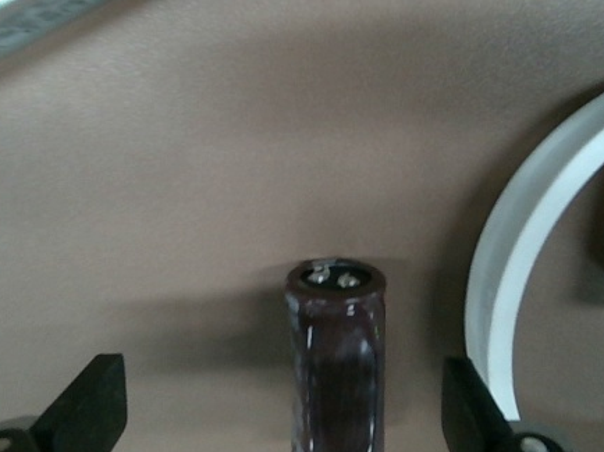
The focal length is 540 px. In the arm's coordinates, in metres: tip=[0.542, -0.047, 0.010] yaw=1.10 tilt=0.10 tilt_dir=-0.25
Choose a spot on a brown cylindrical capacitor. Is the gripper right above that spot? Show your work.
Brown cylindrical capacitor: pixel (337, 369)
Going straight down, the gripper lands at: (285, 358)
Offset right in the picture ≈ 0.016 m
Offset up in the picture ≈ 0.012 m, after correcting for the viewing angle (in raw pixels, the point is below the landing spot)
Picture right, in the arm's axes = (cos(yaw), sin(yaw)) = (cos(1.10), sin(1.10)) = (0.454, 0.891)
Picture up, in the arm's axes = (-sin(yaw), cos(yaw)) = (-0.891, 0.454)
Move = offset right × picture right + offset up × picture up = 0.016 × (0.454, 0.891) + 0.012 × (-0.891, 0.454) = (-0.003, 0.020) m
New position = tip + move = (0.542, -0.047) + (-0.003, 0.020) = (0.539, -0.027) m
Distance to move = √((-0.003)² + 0.020²) = 0.02022 m
Lined up (within 0.02 m)? 0.02022 ≥ 0.02, so no
